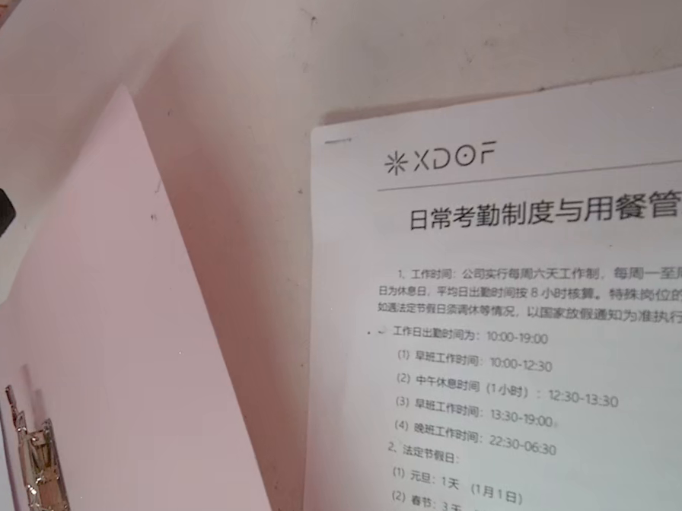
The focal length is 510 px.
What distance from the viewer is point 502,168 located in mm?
233

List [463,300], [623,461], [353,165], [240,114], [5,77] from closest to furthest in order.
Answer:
[623,461] → [463,300] → [353,165] → [240,114] → [5,77]

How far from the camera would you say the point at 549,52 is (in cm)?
23.3

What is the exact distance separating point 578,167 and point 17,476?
0.401 meters

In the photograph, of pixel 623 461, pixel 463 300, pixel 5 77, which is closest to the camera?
pixel 623 461

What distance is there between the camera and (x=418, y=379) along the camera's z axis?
0.236 m

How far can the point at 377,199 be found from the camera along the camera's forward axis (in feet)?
0.827

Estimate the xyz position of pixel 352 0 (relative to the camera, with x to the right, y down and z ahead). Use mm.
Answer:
(2, -116, 270)

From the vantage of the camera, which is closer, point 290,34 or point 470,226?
point 470,226

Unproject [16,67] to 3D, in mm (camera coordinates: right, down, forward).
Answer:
(-266, -147, 388)

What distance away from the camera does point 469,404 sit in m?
0.227

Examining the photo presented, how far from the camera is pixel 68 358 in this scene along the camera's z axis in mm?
317

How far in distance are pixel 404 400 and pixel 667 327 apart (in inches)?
3.77

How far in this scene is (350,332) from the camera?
0.250 meters

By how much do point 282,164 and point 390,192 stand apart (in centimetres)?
6.1

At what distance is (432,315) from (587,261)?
59mm

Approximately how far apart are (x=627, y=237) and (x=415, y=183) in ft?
0.263

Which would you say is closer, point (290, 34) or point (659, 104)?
point (659, 104)

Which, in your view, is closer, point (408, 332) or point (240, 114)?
point (408, 332)

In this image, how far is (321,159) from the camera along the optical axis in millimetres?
266

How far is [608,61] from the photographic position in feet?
0.736

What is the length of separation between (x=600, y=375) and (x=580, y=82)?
0.341 feet

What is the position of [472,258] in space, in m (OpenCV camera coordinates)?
(0.052, 0.003, 0.234)
